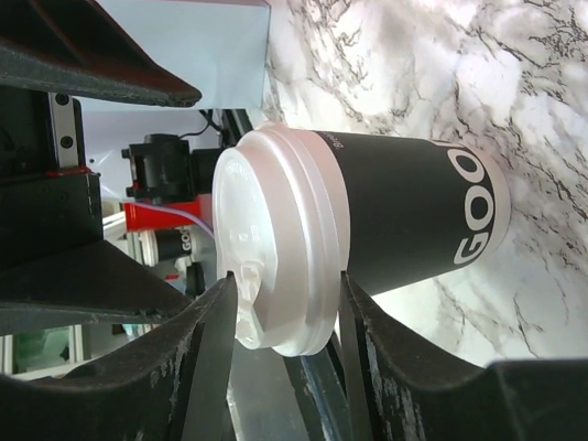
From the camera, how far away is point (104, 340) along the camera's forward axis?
2.35 meters

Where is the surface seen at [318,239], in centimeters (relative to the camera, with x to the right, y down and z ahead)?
(0.8, 0.6, 14.4)

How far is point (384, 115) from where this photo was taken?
0.29m

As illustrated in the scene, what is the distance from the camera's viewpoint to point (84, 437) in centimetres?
5.3

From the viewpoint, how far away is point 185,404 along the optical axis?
8.6cm

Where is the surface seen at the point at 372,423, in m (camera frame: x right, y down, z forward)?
(0.015, 0.038, 0.079)

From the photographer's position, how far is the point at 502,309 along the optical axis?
21.1 cm

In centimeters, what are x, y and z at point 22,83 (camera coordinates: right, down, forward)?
(-8.5, -4.3, 13.7)

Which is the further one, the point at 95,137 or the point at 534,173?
the point at 95,137

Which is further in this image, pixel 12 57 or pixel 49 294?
pixel 49 294

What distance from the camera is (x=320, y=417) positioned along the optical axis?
443 mm

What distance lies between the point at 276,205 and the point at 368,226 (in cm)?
3.7

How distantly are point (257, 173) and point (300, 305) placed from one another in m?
0.05

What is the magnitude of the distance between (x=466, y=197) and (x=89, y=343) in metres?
2.52

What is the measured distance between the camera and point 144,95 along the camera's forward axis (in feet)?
0.46

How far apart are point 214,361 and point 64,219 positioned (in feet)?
0.45

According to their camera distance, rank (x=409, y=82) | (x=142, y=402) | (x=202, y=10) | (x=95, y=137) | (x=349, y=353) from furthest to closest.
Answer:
(x=95, y=137)
(x=202, y=10)
(x=409, y=82)
(x=349, y=353)
(x=142, y=402)

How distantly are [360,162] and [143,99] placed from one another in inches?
3.13

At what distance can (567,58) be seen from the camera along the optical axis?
0.552 ft

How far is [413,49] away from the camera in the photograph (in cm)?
25.3

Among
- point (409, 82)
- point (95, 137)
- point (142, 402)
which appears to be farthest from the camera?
point (95, 137)

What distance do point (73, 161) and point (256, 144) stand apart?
105 millimetres

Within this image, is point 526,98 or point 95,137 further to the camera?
point 95,137
